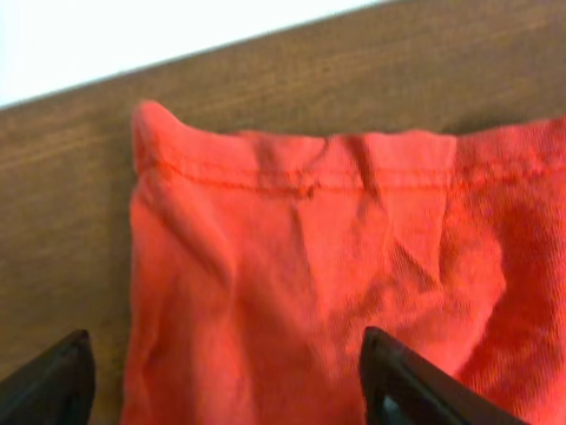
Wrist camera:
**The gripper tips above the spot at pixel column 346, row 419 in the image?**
Yes.

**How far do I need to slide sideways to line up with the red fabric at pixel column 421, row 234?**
Right: 2.7 inches.

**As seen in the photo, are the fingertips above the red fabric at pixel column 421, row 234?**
No.

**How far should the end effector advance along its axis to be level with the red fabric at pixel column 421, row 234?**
1.8 inches.

